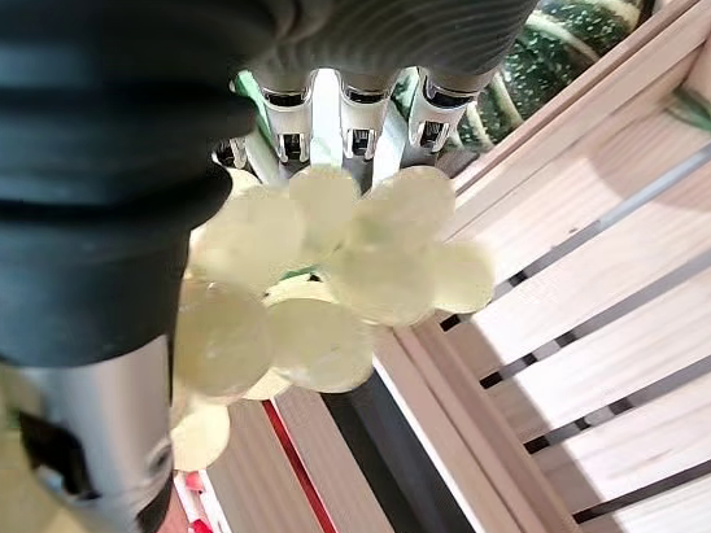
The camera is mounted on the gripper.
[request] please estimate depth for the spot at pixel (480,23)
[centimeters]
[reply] 9.1
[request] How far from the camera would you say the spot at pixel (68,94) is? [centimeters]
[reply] 4.4
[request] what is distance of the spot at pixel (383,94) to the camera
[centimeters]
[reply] 16.4
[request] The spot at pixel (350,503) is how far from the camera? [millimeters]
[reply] 321
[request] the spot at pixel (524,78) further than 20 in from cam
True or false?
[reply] false
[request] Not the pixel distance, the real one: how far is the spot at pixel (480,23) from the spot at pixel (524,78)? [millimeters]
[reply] 305
